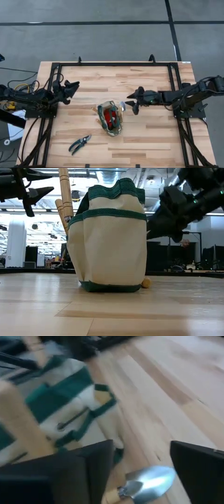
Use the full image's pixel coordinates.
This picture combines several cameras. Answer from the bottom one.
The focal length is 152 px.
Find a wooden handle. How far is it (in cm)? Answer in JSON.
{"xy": [16, 415], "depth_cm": 11.0}
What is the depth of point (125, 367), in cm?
42.8
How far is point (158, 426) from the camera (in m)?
0.266
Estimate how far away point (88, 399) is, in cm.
15.6
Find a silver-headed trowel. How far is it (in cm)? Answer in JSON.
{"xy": [150, 480], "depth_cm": 20.5}
